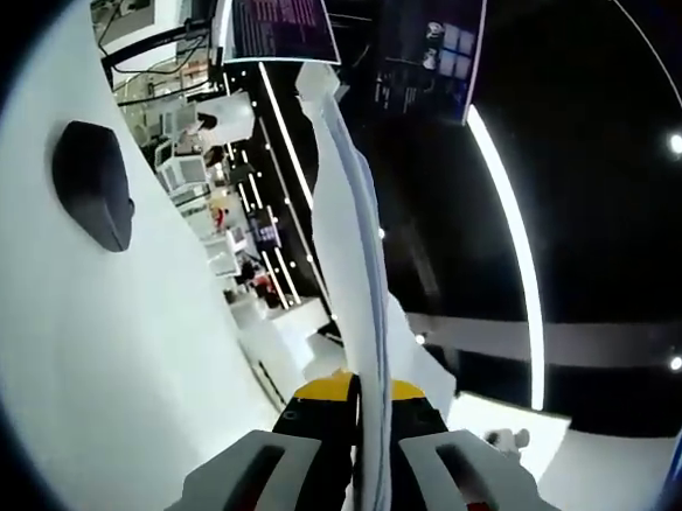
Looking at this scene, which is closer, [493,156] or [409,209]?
[493,156]

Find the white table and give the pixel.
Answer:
(98,364)

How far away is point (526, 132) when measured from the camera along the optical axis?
4.482 ft

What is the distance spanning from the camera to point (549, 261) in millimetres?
1540

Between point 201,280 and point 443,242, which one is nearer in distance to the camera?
point 201,280

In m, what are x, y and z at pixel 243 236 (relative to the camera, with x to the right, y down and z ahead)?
(-1.349, -0.268, 3.211)

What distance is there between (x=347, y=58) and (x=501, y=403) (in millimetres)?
4822

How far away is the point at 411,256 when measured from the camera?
3080mm

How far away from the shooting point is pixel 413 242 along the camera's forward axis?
2.976 m

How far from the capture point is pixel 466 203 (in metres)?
2.170

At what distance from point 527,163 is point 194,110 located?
148.28 inches

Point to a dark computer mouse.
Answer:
(91, 183)

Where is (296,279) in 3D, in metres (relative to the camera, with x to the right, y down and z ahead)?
(-1.150, 0.608, 6.211)

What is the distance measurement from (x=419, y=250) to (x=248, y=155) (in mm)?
5648

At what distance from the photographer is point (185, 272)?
0.395 meters

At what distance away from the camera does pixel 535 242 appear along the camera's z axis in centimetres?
162.2

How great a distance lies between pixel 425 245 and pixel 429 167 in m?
0.936

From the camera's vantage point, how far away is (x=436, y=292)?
2878 millimetres

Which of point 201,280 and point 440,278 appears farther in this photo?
point 440,278
